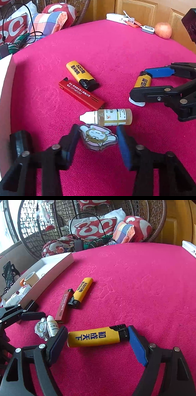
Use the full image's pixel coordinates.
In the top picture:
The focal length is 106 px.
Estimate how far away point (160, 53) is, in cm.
24.9
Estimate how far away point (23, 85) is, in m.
0.168
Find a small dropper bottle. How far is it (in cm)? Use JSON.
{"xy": [107, 118], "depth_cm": 11.7}
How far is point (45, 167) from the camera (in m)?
0.053
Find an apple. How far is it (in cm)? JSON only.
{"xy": [164, 30], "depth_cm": 29.6}
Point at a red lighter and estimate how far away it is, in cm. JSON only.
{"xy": [81, 95], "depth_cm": 14.0}
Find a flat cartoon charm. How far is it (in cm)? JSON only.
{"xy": [99, 137], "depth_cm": 10.5}
